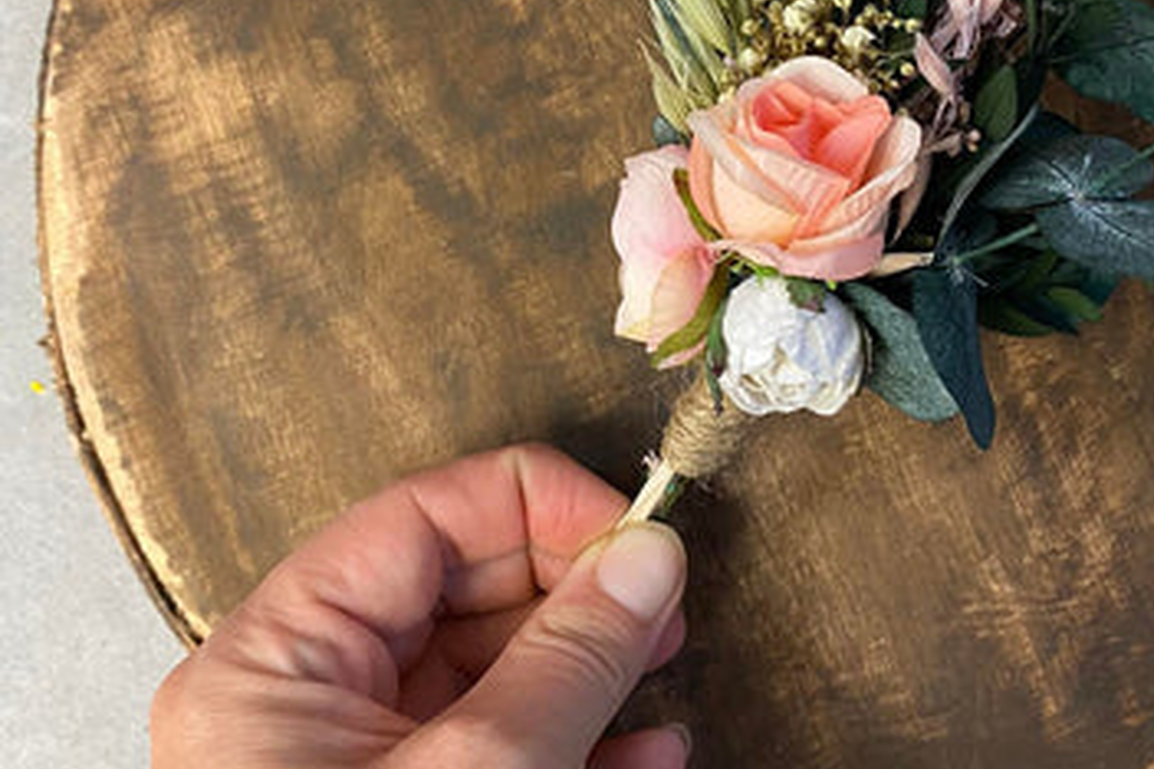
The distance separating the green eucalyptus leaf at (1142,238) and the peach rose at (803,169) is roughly three inches.
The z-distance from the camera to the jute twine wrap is sixteen inches.
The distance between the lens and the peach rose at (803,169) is thirteen inches.
